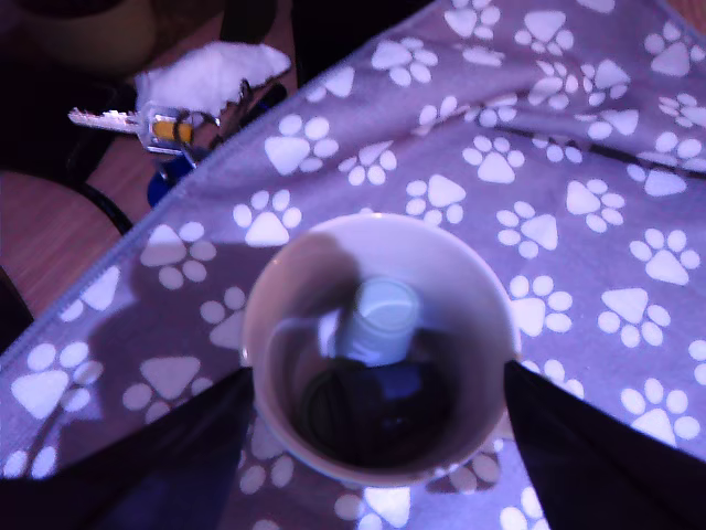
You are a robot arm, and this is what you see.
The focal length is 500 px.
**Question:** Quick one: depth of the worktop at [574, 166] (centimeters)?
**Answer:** 27.4 cm

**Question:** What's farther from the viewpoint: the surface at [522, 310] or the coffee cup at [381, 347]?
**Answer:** the surface at [522, 310]

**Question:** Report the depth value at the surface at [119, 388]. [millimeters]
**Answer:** 204 mm

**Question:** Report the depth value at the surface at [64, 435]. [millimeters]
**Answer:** 194 mm

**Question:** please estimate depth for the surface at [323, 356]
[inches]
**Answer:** 7.6 in

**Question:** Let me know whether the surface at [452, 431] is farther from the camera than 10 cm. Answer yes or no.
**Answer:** yes

